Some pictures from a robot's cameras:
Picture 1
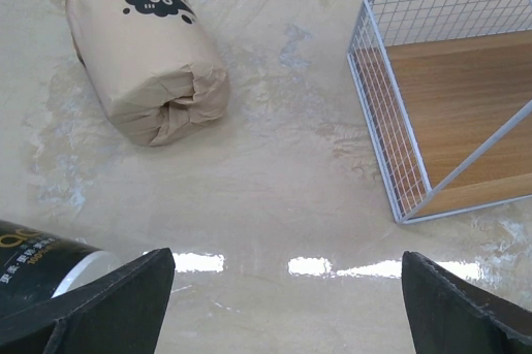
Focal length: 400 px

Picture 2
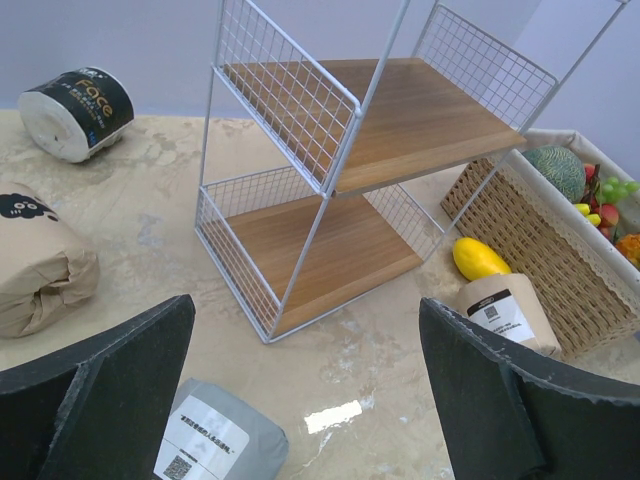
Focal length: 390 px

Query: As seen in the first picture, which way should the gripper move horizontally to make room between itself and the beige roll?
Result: right
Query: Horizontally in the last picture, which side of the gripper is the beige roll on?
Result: left
